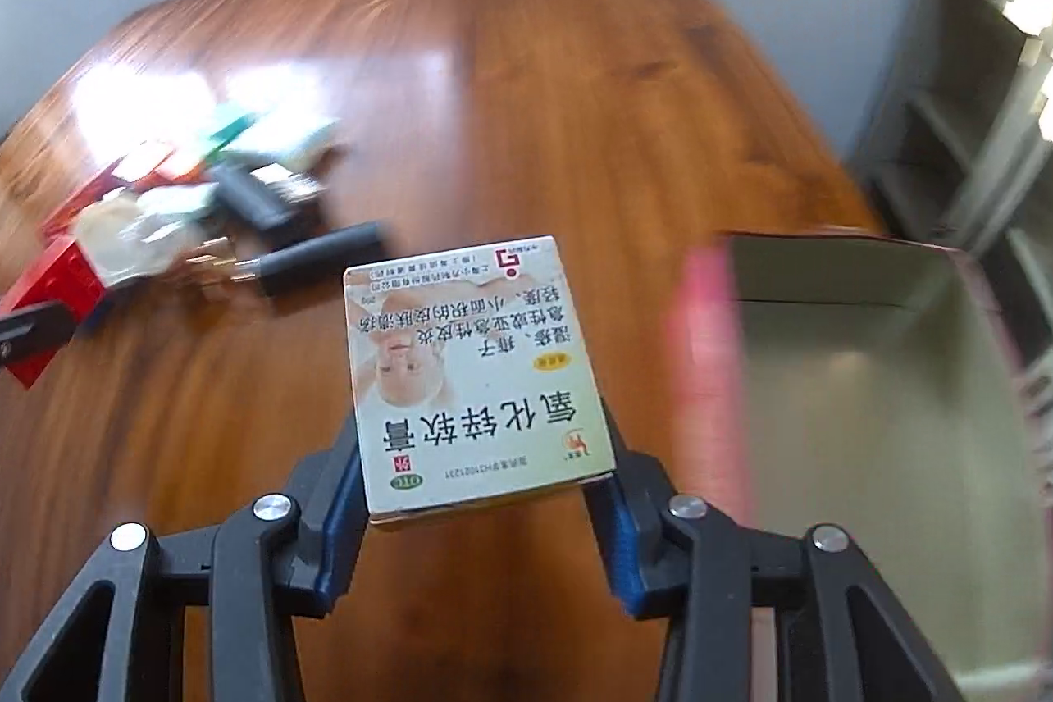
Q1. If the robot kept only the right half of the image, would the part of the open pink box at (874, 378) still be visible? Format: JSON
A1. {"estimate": "yes"}

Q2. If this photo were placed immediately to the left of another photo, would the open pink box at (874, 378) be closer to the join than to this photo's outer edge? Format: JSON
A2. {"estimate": "yes"}

